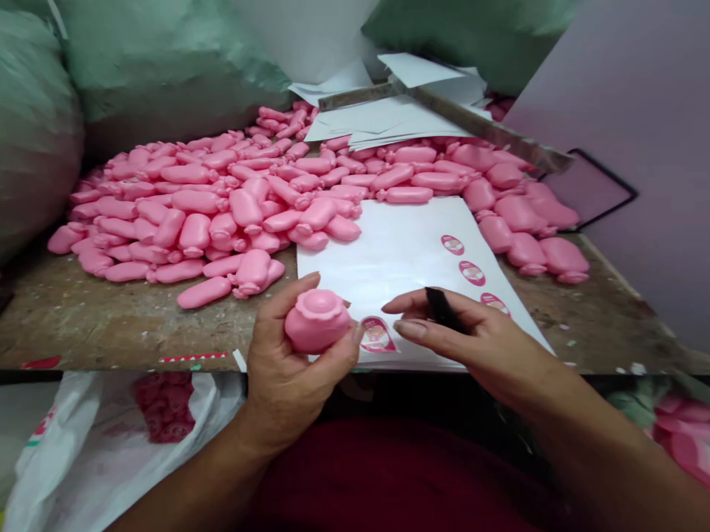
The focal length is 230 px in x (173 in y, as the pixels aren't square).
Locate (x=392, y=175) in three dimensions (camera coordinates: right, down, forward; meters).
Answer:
(0.060, -0.207, 0.419)

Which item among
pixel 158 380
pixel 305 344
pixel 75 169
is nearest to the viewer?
pixel 305 344

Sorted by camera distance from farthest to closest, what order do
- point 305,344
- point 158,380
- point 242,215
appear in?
point 158,380
point 242,215
point 305,344

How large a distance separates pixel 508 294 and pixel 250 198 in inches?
14.69

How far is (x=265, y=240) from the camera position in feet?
1.059

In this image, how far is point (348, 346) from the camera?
158 millimetres

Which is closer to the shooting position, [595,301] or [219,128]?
[595,301]

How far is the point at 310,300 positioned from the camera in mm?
122

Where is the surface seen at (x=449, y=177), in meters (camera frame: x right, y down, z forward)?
(0.152, -0.194, 0.426)

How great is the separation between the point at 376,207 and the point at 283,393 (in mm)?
372

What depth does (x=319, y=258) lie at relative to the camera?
33.4 centimetres

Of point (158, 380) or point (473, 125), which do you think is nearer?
point (473, 125)

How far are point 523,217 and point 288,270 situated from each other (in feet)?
1.168

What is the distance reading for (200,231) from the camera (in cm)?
29.9

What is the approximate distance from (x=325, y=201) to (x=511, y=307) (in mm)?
295

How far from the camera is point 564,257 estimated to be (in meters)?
0.375

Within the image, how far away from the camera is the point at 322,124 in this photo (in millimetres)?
571

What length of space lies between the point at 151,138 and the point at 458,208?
72.1cm

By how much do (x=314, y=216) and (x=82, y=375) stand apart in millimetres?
499

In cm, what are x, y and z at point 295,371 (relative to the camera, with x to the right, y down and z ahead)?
(-3.8, 8.8, 14.0)

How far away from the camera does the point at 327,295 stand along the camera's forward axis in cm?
12.7

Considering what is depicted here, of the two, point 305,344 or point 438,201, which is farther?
point 438,201

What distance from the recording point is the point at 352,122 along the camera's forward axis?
55.4cm
